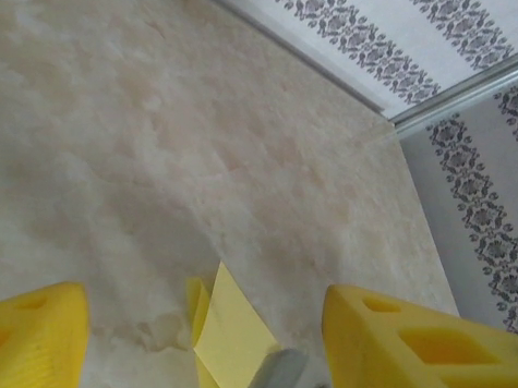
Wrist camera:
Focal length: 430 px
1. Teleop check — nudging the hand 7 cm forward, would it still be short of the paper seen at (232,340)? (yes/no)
Yes
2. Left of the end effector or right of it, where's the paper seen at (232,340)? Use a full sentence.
Horizontally, the paper seen at (232,340) is offset from the gripper to the right.
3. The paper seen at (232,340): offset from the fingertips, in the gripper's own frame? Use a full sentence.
In the end effector's own frame, reaching the paper seen at (232,340) takes a move of 2.3 cm right, 22.3 cm down and 17.6 cm forward.
